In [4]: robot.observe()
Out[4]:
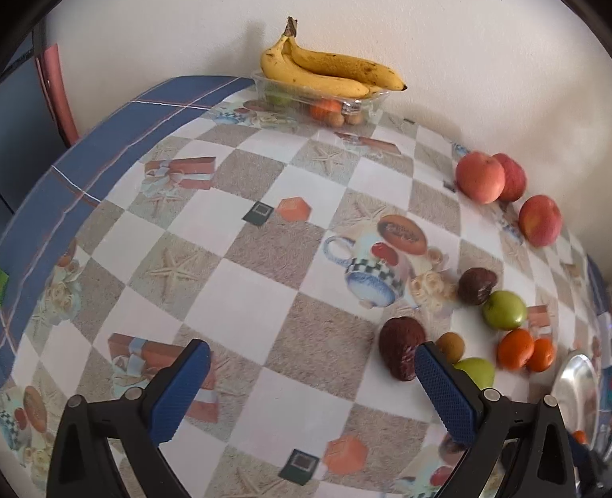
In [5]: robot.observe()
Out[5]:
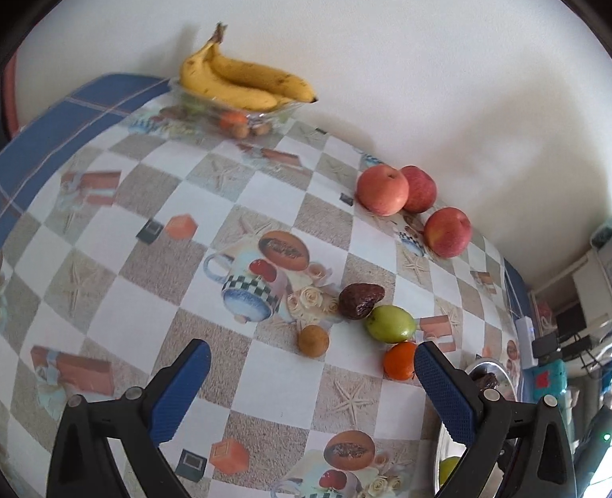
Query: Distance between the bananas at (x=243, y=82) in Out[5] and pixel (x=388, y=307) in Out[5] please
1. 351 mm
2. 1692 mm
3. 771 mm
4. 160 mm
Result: 1
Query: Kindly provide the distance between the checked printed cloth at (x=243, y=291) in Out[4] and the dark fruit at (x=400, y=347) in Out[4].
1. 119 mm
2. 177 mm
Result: 1
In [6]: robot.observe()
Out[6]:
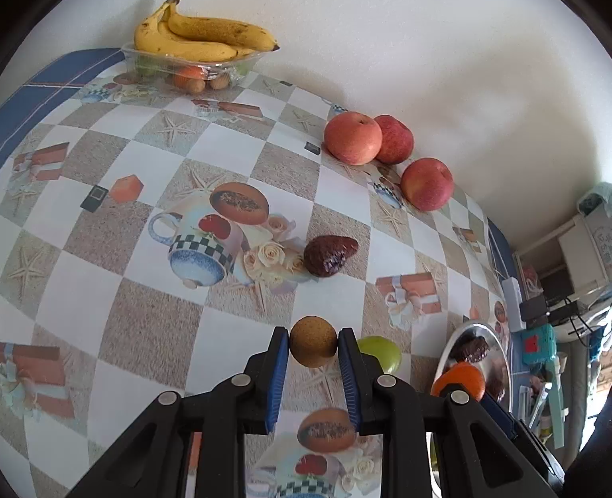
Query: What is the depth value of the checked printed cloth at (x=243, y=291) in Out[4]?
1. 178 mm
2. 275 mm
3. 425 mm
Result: 1
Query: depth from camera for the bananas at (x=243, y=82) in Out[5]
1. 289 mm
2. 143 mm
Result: 1
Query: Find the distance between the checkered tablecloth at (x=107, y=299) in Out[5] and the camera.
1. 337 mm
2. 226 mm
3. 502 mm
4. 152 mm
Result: 4
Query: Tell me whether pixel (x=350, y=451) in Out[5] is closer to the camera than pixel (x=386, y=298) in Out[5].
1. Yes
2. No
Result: 1
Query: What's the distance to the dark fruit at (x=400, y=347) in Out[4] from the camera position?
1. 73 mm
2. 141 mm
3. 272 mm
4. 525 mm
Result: 2
